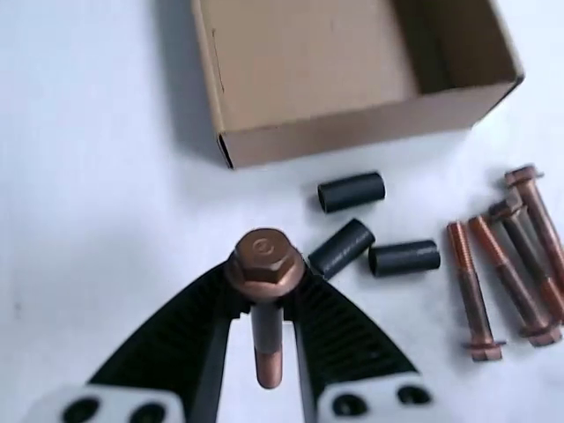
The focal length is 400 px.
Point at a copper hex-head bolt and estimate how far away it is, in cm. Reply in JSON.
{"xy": [541, 330], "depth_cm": 20.7}
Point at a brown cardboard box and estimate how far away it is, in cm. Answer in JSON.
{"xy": [308, 77], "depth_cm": 25.1}
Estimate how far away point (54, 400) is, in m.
0.071
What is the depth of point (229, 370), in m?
0.212
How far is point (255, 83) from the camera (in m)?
0.251
